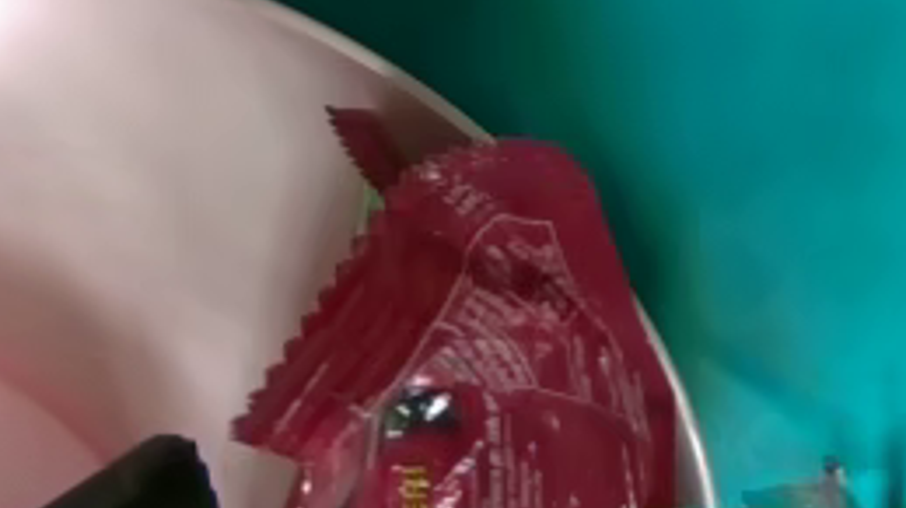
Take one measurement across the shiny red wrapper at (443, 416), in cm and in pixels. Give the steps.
Physical size: about 4.5 cm
Edges: (243, 416), (676, 416)
Apparent size = 676 - 243 = 433 px
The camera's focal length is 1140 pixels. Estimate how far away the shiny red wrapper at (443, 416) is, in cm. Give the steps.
Depth = focal length * physical size / apparent size = 1140 * 4.5 / 433 = 11.8 cm
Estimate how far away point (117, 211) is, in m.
0.15
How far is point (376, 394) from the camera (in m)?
0.11
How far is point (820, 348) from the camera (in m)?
0.17
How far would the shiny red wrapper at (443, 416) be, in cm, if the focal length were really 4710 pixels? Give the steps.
Depth = focal length * physical size / apparent size = 4710 * 4.5 / 433 = 48.9 cm
